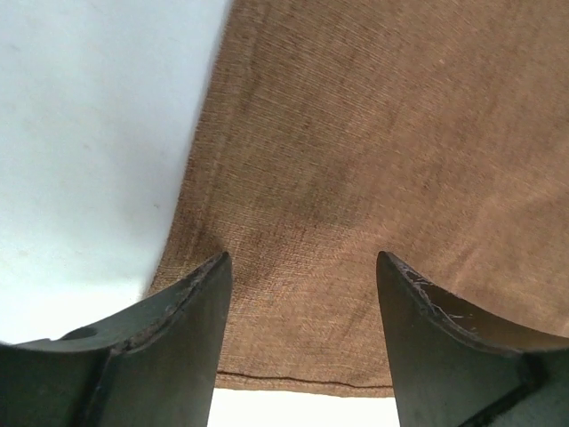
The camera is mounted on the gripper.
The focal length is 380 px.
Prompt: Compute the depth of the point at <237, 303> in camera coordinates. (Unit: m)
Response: 0.160 meters

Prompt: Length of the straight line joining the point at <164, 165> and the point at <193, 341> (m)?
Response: 0.063 meters

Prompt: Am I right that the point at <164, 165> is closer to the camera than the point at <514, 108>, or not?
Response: yep

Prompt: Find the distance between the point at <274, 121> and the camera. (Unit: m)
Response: 0.138 meters

